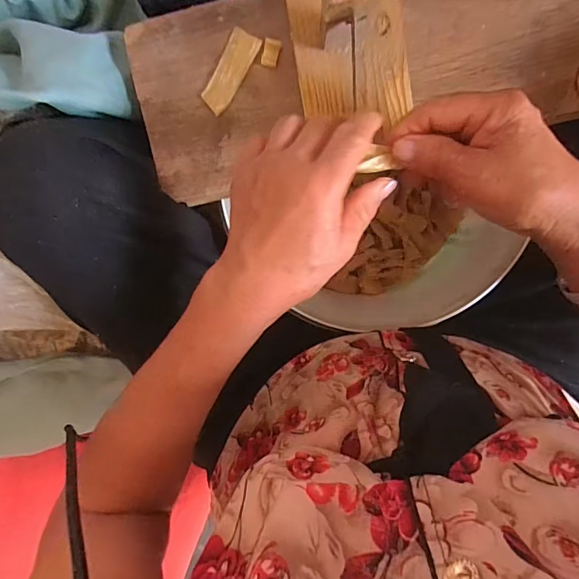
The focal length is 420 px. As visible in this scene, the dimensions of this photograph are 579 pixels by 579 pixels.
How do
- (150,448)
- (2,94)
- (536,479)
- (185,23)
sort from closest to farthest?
1. (536,479)
2. (150,448)
3. (2,94)
4. (185,23)

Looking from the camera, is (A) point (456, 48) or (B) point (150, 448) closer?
(B) point (150, 448)

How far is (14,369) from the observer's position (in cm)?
38.0

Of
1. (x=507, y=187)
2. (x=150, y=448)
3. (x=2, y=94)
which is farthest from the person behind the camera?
(x=2, y=94)

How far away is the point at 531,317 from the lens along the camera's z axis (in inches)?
15.49

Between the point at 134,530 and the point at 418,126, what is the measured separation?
32.3 centimetres

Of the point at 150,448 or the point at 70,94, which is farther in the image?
the point at 70,94

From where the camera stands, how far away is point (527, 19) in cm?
35.2

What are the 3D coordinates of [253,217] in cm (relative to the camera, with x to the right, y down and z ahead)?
(-2.2, -4.4, 25.6)

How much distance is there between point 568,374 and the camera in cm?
37.6

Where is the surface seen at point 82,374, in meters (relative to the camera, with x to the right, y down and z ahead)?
(-0.213, 0.087, 0.431)

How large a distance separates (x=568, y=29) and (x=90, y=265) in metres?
0.441

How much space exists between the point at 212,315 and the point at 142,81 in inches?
9.93

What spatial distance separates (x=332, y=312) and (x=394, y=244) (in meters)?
0.157

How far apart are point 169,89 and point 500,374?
0.370 m

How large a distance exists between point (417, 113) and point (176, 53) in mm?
237

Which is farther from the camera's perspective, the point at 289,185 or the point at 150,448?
the point at 150,448

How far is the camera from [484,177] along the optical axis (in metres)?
0.243

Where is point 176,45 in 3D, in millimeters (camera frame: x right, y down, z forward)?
(-102, -220, 376)

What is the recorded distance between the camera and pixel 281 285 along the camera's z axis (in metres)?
0.250

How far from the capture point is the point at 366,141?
0.255m

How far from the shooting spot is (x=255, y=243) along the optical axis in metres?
0.250

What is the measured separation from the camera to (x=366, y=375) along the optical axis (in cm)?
30.8
